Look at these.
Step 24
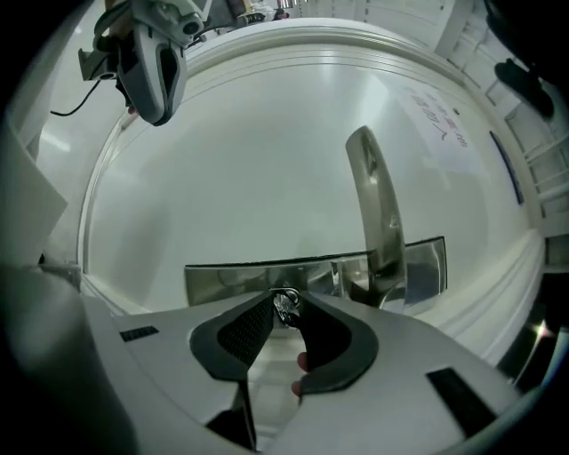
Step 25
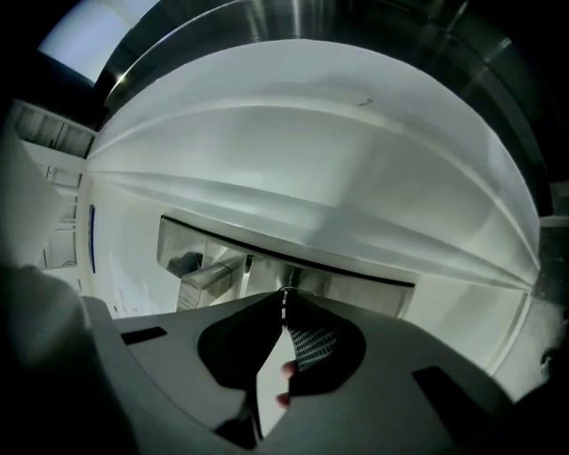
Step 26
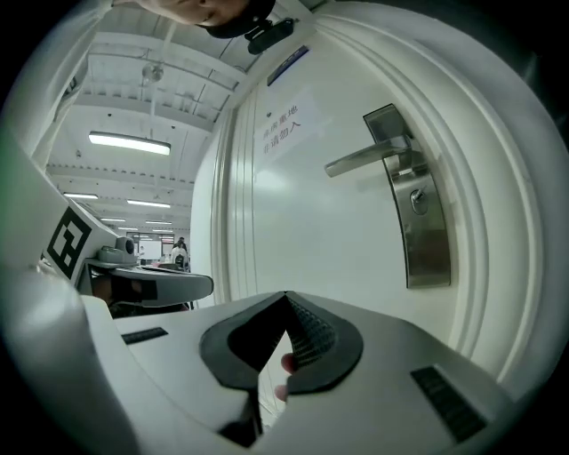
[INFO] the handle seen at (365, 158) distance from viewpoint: 16.7 centimetres
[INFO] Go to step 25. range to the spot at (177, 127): 9.8 centimetres
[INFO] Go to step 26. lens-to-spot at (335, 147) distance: 26.6 centimetres
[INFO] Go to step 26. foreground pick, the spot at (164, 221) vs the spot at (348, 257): The spot at (348, 257)
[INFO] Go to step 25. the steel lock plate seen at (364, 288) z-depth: 11.0 centimetres
